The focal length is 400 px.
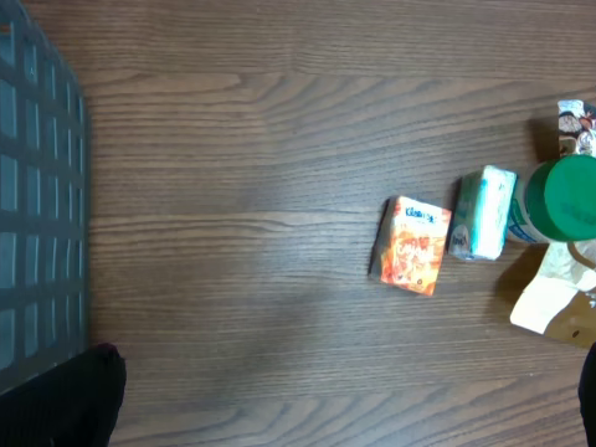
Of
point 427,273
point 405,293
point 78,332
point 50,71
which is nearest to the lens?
point 50,71

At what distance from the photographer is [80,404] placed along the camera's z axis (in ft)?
0.26

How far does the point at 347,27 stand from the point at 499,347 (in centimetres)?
32.7

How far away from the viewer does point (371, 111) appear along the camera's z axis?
0.36m

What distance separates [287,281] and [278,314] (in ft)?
0.10

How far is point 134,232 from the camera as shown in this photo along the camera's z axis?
1.133 ft

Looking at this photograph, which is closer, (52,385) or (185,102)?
(52,385)

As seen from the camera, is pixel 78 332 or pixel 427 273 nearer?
pixel 78 332

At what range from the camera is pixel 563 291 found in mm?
322

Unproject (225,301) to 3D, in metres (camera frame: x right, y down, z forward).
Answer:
(-0.060, 0.065, 0.345)

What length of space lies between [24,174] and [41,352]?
0.10 metres

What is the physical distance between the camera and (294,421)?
0.34m

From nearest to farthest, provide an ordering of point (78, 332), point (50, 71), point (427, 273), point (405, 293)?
point (50, 71) → point (78, 332) → point (427, 273) → point (405, 293)

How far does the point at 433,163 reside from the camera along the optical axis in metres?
0.36

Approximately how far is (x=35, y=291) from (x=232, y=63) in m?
0.24

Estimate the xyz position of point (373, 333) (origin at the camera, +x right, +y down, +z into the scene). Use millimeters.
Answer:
(66, 97, 349)

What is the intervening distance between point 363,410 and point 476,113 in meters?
0.29

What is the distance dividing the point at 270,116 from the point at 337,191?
0.291ft

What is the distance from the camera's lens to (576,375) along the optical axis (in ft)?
1.17

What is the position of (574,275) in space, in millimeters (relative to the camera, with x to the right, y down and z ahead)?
(233, 44, 317)

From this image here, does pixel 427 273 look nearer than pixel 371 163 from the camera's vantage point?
Yes

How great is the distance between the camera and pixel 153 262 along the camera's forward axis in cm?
34.4

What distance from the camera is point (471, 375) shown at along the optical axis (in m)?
0.35
